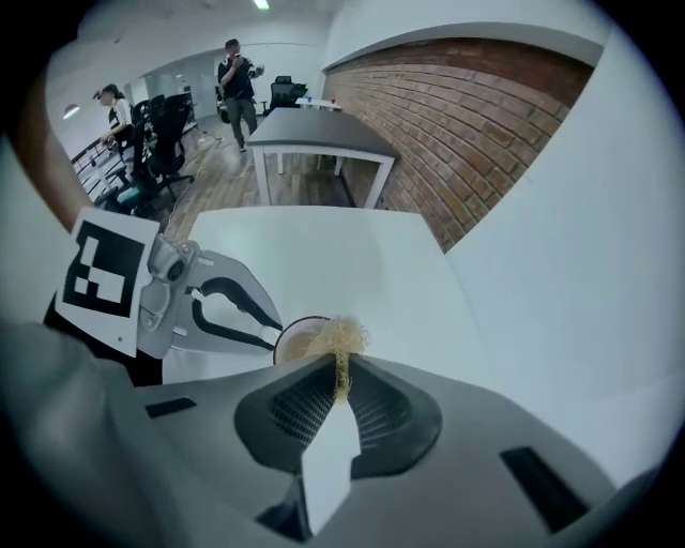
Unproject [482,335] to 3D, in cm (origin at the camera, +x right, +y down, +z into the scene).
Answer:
(30.8, 13.9, 27.8)

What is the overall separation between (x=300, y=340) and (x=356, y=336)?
6.5 cm

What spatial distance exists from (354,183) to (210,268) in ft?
5.050

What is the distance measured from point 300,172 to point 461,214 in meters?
1.822

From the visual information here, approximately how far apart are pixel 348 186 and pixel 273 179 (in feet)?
2.758

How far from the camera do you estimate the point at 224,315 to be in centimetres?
21.4

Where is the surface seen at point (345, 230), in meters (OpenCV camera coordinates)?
(0.004, -0.093, 0.347)

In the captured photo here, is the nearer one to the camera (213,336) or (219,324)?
(213,336)

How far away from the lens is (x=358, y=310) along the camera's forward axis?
0.876 feet

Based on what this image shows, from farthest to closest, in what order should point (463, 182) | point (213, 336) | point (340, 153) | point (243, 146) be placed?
point (243, 146), point (340, 153), point (463, 182), point (213, 336)

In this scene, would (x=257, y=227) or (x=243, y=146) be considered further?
(x=243, y=146)

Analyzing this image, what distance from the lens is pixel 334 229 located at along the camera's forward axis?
34.2 cm

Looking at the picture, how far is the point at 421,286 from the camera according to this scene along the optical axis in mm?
320

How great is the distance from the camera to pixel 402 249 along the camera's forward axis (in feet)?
1.177

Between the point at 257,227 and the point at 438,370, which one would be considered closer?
the point at 438,370

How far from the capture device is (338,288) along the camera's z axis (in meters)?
0.280

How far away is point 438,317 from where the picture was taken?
0.291 m

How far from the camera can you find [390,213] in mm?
414

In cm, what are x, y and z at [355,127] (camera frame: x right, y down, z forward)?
(8.8, -100.9, 89.5)

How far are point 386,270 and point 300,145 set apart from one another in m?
0.710

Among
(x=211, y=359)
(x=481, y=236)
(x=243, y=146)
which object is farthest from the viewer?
(x=243, y=146)

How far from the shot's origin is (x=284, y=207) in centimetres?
34.3

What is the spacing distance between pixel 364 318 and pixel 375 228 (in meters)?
0.216
